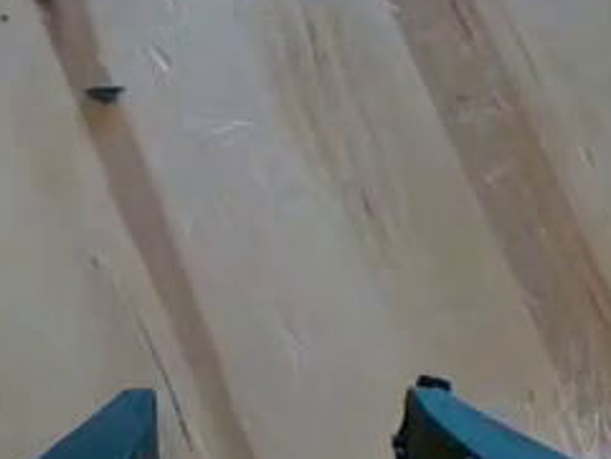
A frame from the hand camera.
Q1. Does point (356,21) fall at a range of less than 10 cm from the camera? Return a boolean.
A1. False

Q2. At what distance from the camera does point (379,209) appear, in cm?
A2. 19.0 cm.

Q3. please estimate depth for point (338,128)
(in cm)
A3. 19.1 cm.

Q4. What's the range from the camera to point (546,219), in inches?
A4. 8.5 in.

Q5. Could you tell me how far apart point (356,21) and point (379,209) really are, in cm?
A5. 4.7 cm.

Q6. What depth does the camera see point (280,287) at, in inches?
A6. 6.7 in.

